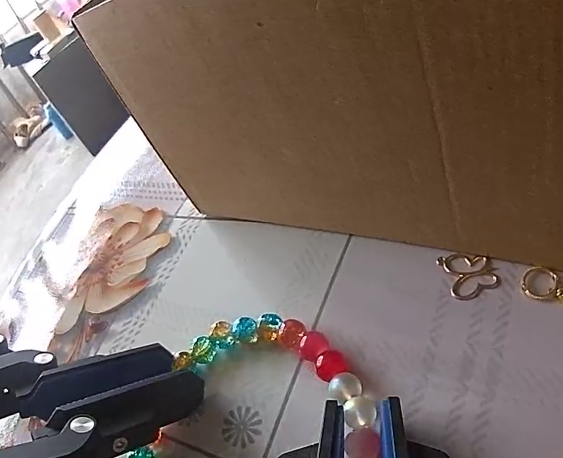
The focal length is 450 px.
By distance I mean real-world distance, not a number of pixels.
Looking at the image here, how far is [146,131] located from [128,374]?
0.322 feet

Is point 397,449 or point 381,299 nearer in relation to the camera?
point 397,449

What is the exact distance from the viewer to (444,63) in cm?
10.3

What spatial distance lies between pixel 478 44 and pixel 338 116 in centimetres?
5.1

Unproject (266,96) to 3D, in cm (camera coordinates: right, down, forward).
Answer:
(-0.6, -4.2, 14.0)

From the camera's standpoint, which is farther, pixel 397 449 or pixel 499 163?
pixel 499 163

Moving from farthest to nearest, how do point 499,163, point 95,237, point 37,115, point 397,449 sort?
point 37,115, point 95,237, point 499,163, point 397,449

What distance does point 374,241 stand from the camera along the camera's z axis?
177 millimetres

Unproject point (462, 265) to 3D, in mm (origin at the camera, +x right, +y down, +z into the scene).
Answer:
(66, 12, 155)

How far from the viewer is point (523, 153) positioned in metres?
0.11

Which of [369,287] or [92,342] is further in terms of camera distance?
[92,342]

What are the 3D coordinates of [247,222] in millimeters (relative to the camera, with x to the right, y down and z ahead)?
(-16, -3, 214)

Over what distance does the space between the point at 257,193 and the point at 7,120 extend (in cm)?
247.3

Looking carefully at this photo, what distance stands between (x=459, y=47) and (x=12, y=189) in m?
2.10

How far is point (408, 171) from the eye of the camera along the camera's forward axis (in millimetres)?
140

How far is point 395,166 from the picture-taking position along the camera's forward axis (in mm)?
141

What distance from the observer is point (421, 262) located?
16.3 cm

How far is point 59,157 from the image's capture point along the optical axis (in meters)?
1.69

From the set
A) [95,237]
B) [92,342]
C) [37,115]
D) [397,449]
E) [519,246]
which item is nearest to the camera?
[397,449]

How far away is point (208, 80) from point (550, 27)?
0.338 ft

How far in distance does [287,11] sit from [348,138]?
4.7 centimetres

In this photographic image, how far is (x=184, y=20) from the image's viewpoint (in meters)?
0.13

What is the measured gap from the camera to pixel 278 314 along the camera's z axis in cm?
17.2
